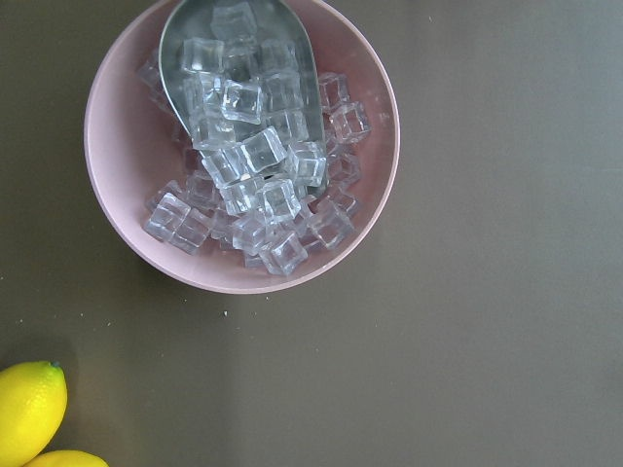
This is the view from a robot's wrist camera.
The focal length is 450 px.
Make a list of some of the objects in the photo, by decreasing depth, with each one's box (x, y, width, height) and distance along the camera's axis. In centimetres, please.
- yellow lemon: [0, 361, 67, 106], 33.5 cm
- clear ice cube: [329, 102, 42, 42], 33.0 cm
- clear ice cube: [318, 72, 32, 42], 33.0 cm
- pink bowl: [85, 0, 314, 294], 32.2 cm
- clear ice cube: [169, 208, 42, 47], 32.2 cm
- clear ice cube: [144, 193, 47, 48], 31.7 cm
- clear ice cube: [308, 200, 46, 50], 31.1 cm
- clear ice cube: [232, 211, 35, 45], 30.7 cm
- clear ice cube: [259, 232, 49, 43], 30.6 cm
- clear ice cube: [220, 177, 44, 38], 30.0 cm
- clear ice cube: [257, 178, 44, 46], 29.7 cm
- clear ice cube: [265, 110, 44, 36], 29.6 cm
- clear ice cube: [263, 71, 41, 42], 29.5 cm
- clear ice cube: [221, 80, 42, 45], 29.4 cm
- clear ice cube: [181, 37, 44, 36], 29.3 cm
- clear ice cube: [240, 127, 46, 46], 29.3 cm
- clear ice cube: [261, 39, 37, 35], 29.1 cm
- clear ice cube: [210, 2, 47, 39], 28.9 cm
- metal scoop: [159, 0, 165, 141], 28.0 cm

